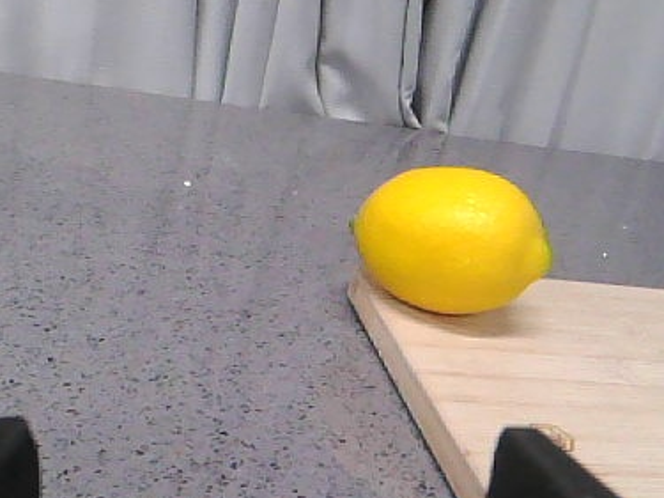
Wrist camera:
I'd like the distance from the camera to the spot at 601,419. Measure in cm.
About 36.0 centimeters
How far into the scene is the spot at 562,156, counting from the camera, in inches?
About 31.9 inches
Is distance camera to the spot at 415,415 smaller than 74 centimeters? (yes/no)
Yes
